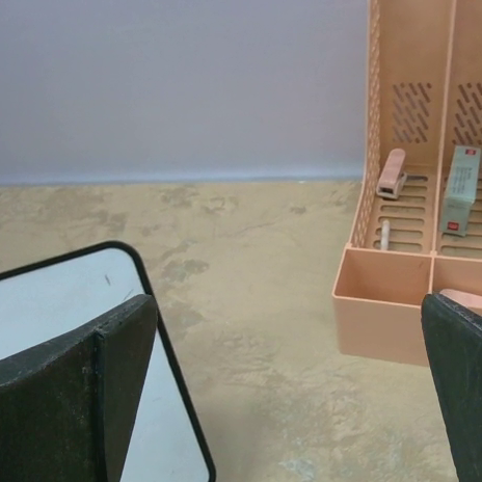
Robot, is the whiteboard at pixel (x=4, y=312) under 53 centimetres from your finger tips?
Yes

